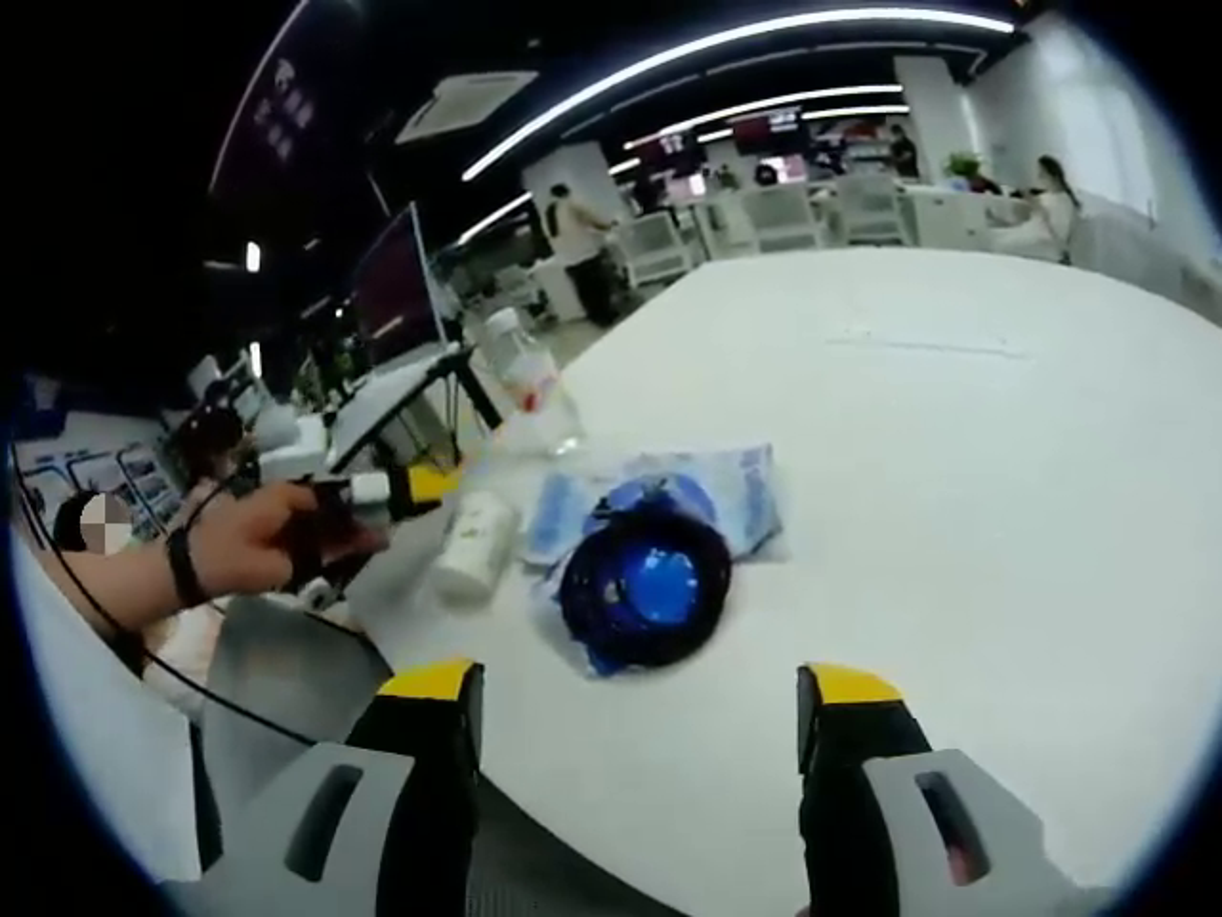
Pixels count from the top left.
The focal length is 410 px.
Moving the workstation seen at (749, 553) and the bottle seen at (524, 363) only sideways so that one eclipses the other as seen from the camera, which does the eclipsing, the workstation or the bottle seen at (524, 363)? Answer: The workstation
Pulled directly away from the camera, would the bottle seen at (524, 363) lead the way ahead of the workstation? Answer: Yes
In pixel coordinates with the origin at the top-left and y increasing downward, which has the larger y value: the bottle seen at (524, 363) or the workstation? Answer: The workstation
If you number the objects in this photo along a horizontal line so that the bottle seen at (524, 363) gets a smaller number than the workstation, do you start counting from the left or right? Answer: Left
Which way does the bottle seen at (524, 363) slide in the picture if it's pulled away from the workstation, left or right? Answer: Left
